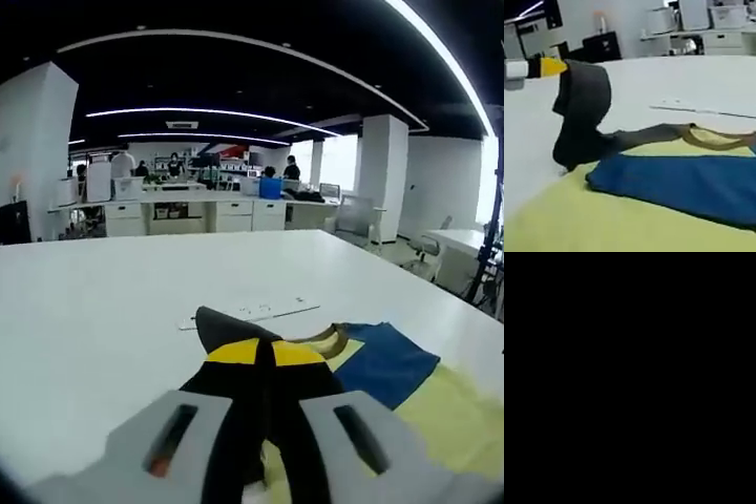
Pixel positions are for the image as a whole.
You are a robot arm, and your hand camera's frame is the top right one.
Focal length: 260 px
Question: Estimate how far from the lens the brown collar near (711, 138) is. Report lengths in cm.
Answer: Approximately 41.6 cm.

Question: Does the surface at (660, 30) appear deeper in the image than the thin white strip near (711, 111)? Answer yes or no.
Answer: Yes.

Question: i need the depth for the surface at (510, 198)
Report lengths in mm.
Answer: Roughly 391 mm.

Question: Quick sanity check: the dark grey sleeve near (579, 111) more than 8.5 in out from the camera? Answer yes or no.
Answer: Yes.

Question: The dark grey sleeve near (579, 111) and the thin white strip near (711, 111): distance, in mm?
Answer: It's about 285 mm.

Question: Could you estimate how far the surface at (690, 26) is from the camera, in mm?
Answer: The camera is 2397 mm from the surface at (690, 26).

